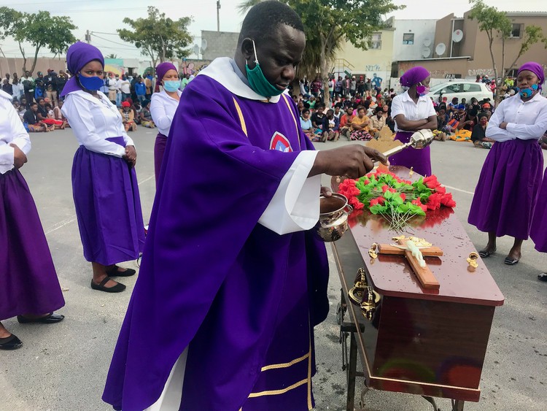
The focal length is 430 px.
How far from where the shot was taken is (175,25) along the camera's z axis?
2844cm

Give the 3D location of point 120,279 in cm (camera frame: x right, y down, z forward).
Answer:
(-153, 74, 430)

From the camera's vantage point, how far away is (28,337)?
3283 mm

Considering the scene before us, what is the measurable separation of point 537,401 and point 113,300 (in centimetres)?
333

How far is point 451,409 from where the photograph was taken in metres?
2.62

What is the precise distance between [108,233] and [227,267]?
2.55 metres

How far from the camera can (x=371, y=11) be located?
1956 cm

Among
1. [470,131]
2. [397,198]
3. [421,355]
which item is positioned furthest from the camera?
[470,131]

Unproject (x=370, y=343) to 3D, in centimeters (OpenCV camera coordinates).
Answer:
(49, 69, 216)

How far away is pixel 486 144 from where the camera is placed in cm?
1240

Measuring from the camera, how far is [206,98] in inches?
63.7

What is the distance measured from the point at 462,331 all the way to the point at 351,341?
666 mm

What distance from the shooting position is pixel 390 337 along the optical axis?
1.99 m

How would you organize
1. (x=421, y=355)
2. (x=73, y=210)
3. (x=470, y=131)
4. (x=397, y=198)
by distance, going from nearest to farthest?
(x=421, y=355)
(x=397, y=198)
(x=73, y=210)
(x=470, y=131)

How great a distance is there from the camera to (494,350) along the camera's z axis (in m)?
3.21

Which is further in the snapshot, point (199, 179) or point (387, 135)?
point (387, 135)

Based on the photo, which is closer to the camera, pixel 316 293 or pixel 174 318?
pixel 174 318

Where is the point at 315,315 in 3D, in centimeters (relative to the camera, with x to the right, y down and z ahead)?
(22, 56, 222)

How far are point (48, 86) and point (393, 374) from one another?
20.6 m

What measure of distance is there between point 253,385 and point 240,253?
568 mm

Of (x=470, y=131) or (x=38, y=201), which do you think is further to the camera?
(x=470, y=131)

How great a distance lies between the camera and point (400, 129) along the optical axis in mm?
5484

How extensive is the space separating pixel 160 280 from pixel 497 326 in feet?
9.94
